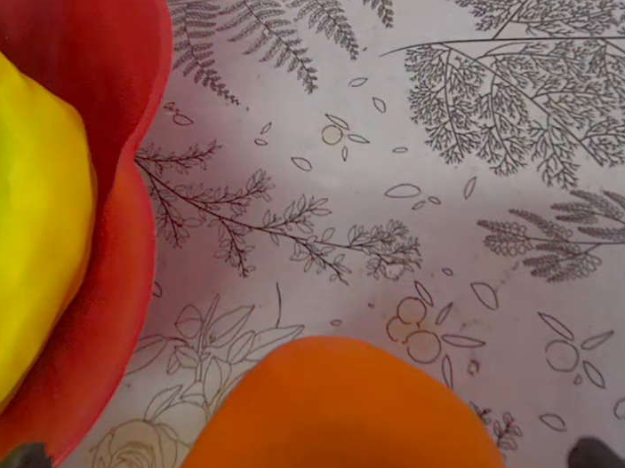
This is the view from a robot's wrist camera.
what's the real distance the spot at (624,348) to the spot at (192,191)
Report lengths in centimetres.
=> 14.0 centimetres or so.
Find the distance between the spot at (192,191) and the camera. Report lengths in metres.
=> It's roughly 0.211 metres from the lens.
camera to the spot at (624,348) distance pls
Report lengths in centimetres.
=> Approximately 16.6 centimetres.
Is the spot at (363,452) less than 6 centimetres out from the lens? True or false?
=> False
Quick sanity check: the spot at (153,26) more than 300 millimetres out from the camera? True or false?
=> False
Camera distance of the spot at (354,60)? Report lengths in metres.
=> The depth is 0.213 metres.
